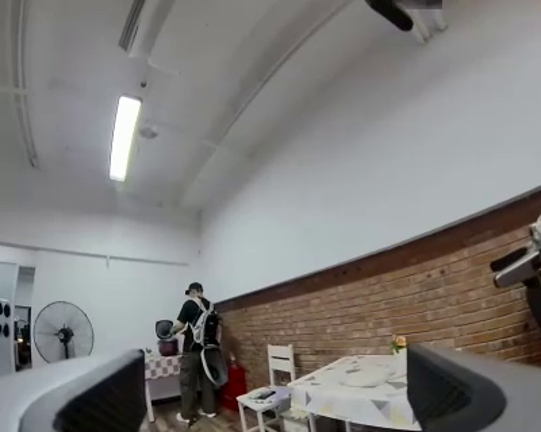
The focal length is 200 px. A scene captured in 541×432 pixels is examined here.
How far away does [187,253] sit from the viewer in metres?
3.161

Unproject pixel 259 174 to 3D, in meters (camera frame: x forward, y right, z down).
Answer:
(2.328, -0.130, -0.471)

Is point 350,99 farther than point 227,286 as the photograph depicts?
No

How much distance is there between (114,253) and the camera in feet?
8.051

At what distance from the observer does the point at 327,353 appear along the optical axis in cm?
129.8

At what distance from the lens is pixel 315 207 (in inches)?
62.49

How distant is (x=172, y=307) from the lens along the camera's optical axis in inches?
102.67

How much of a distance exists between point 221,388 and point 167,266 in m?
1.927

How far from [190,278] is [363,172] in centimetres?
283.9

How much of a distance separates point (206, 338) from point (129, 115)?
7.884ft

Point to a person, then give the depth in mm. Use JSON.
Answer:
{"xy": [198, 350], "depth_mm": 1873}

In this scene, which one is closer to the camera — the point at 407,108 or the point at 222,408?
the point at 407,108

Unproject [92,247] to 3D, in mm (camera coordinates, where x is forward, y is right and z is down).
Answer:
(2284, -2462, 334)

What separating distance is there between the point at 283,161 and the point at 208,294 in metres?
2.125

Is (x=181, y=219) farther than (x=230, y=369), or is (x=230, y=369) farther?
(x=181, y=219)

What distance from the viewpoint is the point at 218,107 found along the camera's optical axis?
6.944 feet

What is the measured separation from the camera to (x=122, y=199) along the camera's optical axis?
285.5 centimetres

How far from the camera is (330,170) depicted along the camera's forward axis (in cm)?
154.9
